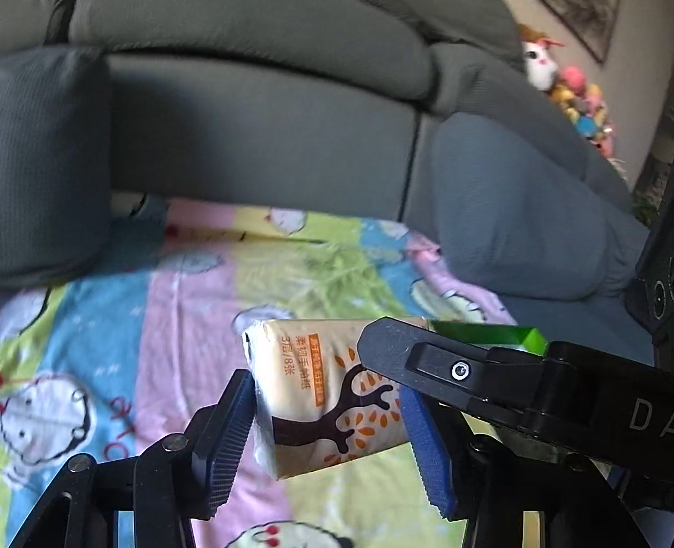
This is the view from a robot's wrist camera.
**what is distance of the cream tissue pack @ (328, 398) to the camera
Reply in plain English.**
I'd say 11.1 cm.

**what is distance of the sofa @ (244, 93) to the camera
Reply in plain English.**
I'd say 51.8 cm.

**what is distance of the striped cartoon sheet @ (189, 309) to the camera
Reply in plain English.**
I'd say 37.9 cm.

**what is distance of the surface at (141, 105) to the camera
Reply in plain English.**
I'd say 45.1 cm.

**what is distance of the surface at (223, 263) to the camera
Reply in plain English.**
I'd say 49.4 cm.

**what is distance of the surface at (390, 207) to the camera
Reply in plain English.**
I'd say 70.9 cm.

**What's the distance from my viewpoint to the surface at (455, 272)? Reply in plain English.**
The depth is 63.2 cm.

